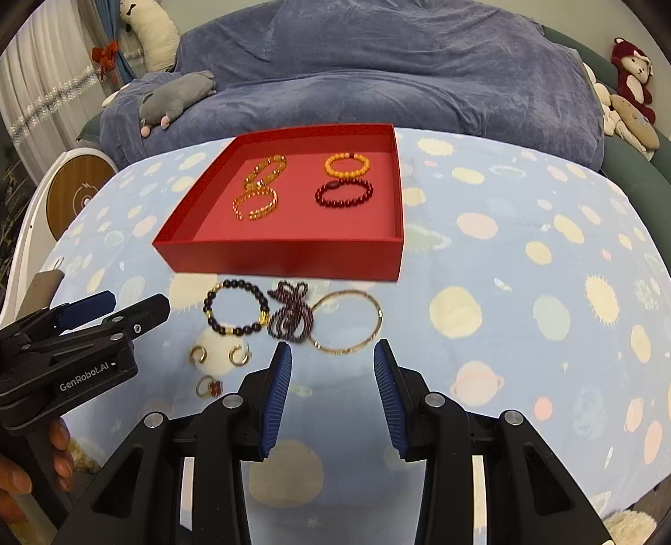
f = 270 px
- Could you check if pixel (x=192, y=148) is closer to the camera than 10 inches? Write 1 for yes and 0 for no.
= 0
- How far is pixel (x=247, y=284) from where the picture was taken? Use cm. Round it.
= 24
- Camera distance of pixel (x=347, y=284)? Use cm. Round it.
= 24
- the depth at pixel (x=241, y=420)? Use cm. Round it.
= 7
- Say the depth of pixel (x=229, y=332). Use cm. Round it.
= 21
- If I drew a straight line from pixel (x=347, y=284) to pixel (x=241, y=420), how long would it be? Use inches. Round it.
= 7
